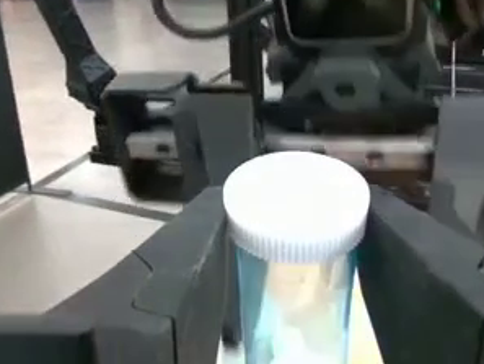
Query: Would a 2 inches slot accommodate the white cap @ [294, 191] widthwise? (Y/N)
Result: Y
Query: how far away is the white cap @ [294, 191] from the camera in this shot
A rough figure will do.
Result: approx. 9 centimetres
